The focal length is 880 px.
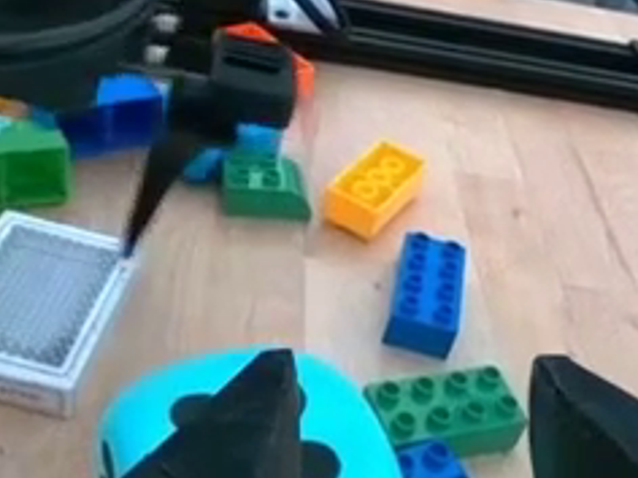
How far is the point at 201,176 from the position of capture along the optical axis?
47.0 cm

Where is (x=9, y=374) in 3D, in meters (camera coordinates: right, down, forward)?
(-0.119, 0.052, 0.339)

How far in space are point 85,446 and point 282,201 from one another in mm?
171

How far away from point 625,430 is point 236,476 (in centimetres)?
3.7

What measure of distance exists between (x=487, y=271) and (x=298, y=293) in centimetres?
10.8

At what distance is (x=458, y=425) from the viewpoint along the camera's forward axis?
0.35m

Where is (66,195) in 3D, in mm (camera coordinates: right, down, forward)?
(-124, -21, 432)

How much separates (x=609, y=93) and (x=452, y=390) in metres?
0.35

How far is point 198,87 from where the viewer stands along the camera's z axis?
0.32m

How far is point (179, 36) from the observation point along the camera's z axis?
322mm

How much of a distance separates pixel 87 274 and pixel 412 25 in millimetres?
350

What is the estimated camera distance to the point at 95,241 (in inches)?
15.88

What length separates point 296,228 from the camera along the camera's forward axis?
459 mm

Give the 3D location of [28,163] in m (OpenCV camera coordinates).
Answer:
(-0.139, -0.036, 0.420)

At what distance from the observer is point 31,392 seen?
0.34 meters

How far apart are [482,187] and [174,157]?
0.24 meters

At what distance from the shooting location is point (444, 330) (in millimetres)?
393

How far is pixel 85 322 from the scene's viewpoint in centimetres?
36.7
